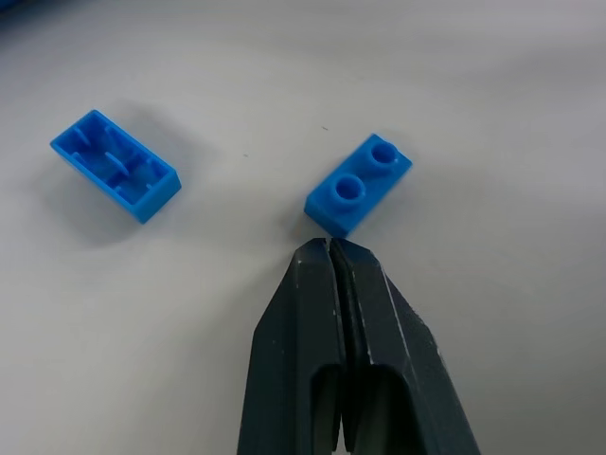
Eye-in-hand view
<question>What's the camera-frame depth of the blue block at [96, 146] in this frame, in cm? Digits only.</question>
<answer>11</answer>
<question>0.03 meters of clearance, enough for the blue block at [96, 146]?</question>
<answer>yes</answer>
